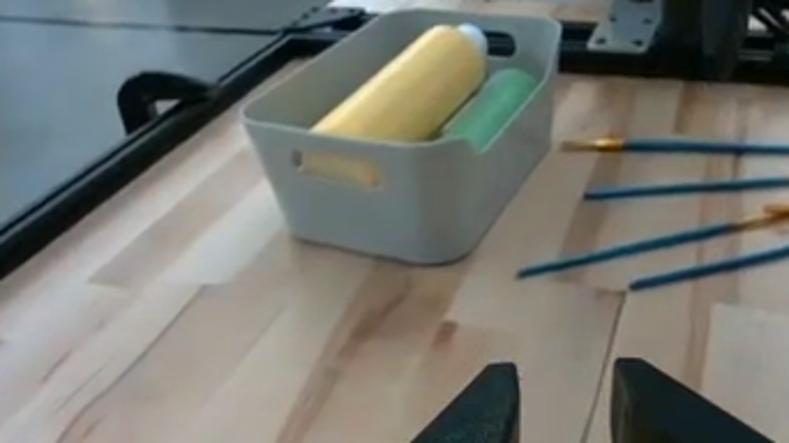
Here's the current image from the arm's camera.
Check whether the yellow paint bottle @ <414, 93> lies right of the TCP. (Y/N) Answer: N.
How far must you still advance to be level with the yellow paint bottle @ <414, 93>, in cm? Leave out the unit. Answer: 35.3
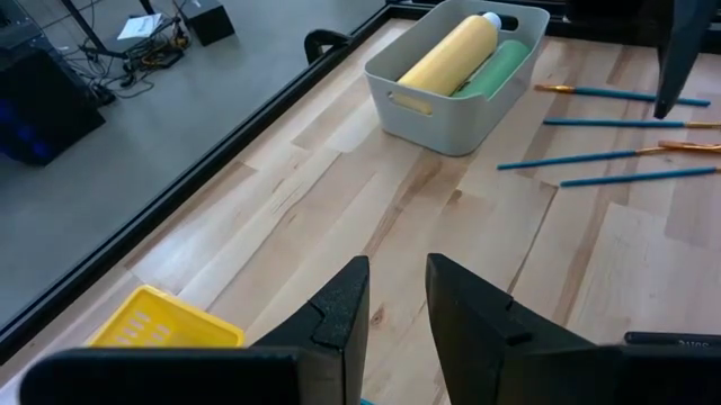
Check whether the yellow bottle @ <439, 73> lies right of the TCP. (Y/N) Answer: Y.
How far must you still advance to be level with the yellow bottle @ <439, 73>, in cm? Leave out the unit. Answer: 31.1
